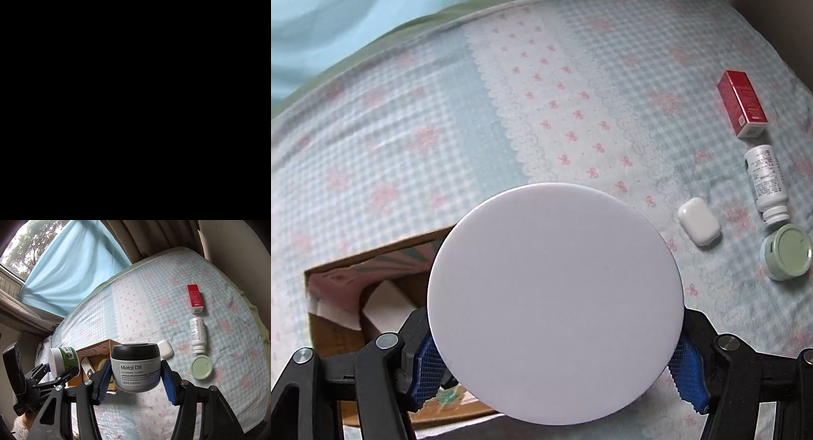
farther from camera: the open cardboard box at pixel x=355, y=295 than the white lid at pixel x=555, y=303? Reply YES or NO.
YES.
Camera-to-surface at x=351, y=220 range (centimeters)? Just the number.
40.6
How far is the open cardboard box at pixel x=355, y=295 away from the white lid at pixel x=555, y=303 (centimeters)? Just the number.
37.4
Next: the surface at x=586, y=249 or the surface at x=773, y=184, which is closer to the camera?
surface at x=586, y=249
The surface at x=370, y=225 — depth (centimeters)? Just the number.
40.0
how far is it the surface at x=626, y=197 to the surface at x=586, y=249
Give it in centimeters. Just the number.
32.1
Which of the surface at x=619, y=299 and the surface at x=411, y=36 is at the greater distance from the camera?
surface at x=411, y=36
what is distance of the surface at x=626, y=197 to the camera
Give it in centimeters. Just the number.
38.5
